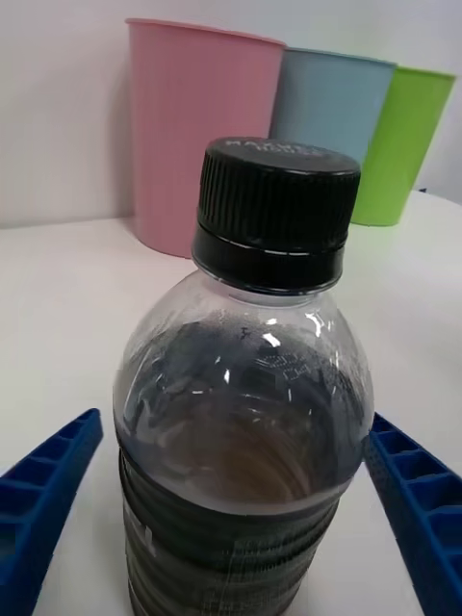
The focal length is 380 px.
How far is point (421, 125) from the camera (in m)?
0.54
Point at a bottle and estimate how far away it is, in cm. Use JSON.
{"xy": [196, 475], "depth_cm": 9.0}
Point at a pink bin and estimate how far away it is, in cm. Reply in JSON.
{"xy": [182, 90], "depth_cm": 35.3}
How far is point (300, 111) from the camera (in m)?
0.45
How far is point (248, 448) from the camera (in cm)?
9.0
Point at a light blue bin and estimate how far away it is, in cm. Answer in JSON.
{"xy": [324, 99], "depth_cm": 43.9}
